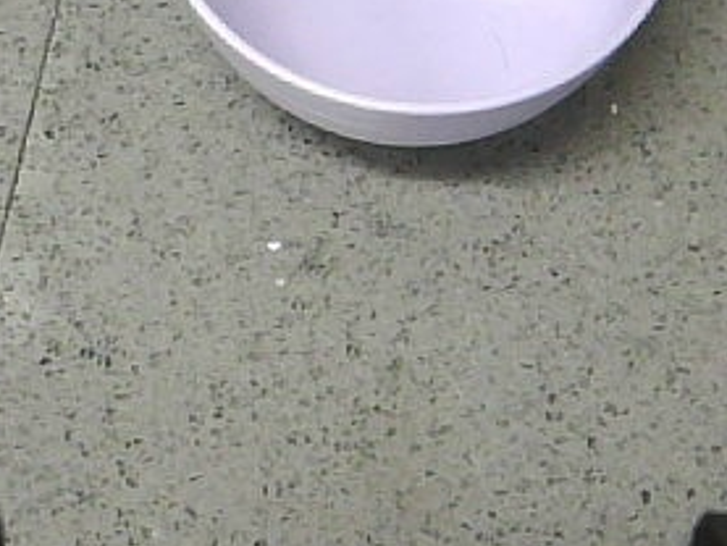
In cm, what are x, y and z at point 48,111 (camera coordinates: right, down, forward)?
(-8.8, -4.5, 36.4)

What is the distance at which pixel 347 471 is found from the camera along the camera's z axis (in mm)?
326

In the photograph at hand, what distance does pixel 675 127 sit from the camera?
372 millimetres

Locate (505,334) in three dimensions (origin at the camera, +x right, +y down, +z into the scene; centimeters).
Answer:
(3.7, 1.6, 34.3)

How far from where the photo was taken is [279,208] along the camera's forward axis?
35.5 centimetres

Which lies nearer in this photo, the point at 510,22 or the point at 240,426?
the point at 240,426

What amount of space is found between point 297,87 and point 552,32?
0.291 ft

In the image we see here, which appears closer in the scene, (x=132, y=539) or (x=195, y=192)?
(x=132, y=539)

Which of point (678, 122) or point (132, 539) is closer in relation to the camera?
point (132, 539)

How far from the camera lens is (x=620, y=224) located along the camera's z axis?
35.8 cm

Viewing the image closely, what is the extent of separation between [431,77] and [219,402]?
0.359 feet

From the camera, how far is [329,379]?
33.6 cm

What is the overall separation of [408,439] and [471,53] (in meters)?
0.113

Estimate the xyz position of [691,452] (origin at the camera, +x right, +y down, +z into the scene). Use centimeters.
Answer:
(8.4, 4.6, 33.4)

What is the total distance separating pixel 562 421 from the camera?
13.19 inches

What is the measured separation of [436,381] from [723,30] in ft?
0.464

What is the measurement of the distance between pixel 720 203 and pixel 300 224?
4.60 inches

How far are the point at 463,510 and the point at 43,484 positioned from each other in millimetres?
104

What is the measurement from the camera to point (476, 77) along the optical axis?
0.365 metres

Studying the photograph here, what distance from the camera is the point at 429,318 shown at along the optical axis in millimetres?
344

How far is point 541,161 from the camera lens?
0.365 meters
